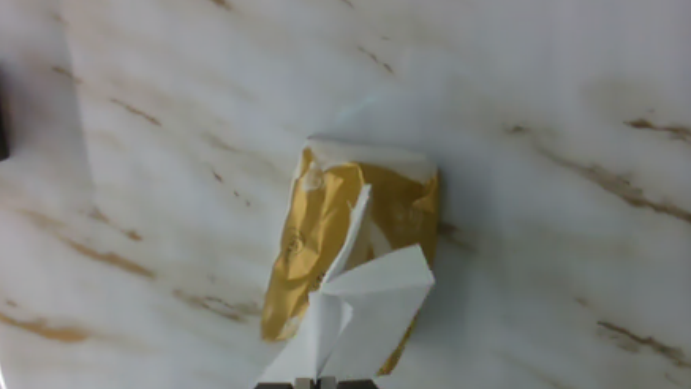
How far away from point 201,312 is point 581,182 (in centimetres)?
27.5

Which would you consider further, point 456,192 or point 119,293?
point 119,293

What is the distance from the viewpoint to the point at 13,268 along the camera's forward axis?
516 mm

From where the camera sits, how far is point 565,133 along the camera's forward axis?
46.0 centimetres

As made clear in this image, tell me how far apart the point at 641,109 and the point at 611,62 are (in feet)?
0.117

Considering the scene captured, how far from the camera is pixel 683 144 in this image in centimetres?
45.6

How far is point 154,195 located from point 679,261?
1.159 ft

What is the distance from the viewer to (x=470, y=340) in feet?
1.629

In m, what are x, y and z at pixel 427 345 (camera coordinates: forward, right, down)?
(0.500, 0.057, 0.105)

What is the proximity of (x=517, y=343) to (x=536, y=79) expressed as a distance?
179mm

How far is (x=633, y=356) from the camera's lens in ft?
1.604

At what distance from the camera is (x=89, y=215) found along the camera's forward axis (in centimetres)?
50.1

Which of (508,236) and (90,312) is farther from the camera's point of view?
(90,312)

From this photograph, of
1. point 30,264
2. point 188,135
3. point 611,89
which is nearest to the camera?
point 611,89

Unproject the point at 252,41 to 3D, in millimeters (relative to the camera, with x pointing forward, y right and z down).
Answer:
(465, -61, -100)

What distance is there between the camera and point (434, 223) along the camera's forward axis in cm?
44.1

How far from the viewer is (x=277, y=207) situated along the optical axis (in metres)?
0.488

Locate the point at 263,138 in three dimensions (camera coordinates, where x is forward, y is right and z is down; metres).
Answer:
(0.478, -0.055, -0.038)

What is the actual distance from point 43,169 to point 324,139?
20.0cm

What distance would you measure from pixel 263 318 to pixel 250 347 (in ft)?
0.132

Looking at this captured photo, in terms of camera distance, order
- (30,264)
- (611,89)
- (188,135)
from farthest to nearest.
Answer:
(30,264) > (188,135) > (611,89)

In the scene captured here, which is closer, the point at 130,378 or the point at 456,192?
the point at 456,192

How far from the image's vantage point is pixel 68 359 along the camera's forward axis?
52.8 centimetres
